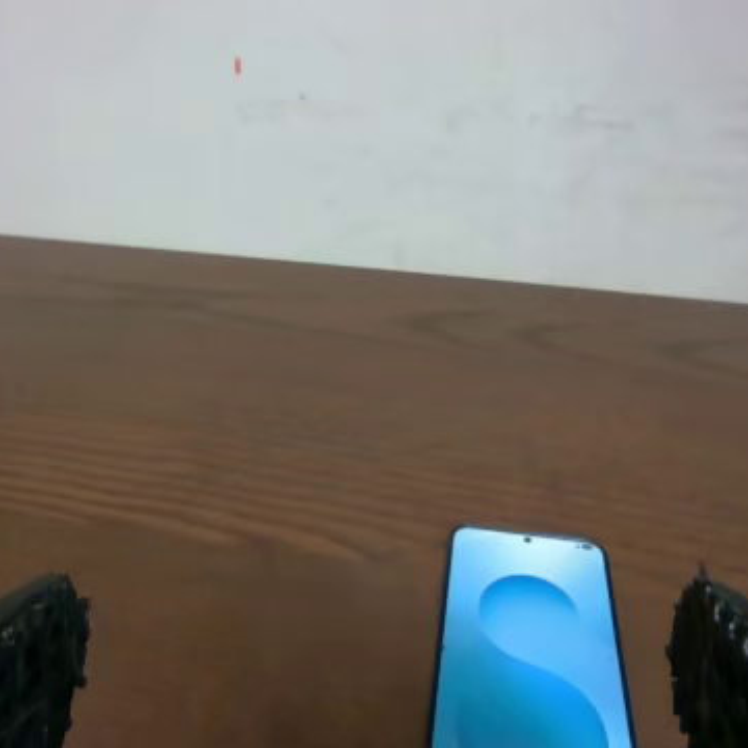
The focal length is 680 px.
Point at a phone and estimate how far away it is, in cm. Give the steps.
Location: (530, 668)
Edge pixels: (441, 636), (618, 636)
Span in the image = 618 - 441 = 177 px
Real span ≈ 7.4 cm
Depth = focal length × real span / span in the image = 680 × 7.4 / 177 = 28.4 cm
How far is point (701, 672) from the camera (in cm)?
8.8
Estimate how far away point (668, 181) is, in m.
0.550
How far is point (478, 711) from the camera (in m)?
0.250
